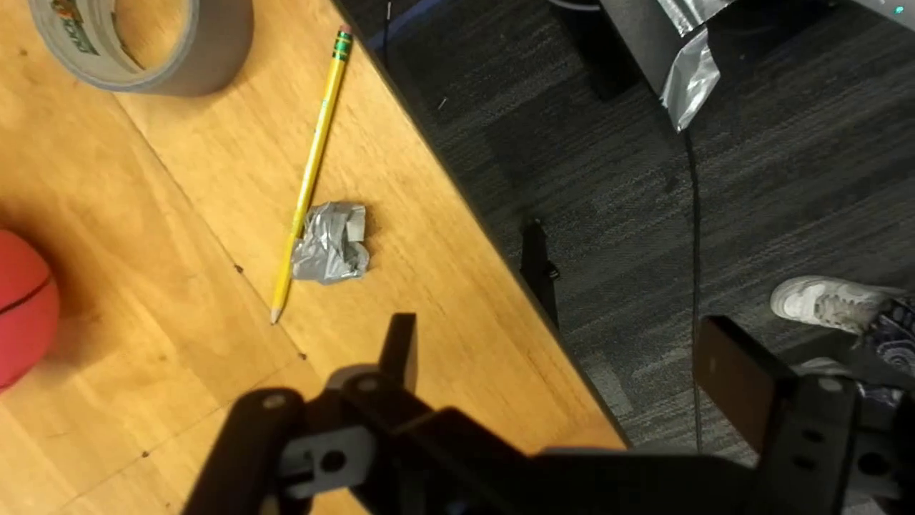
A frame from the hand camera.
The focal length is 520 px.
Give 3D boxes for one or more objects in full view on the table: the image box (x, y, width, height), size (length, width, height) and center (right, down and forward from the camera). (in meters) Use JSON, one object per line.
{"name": "crumpled silver tape", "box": [291, 202, 79, 83], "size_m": [0.045, 0.043, 0.021], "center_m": [-0.074, -0.009, 0.310]}

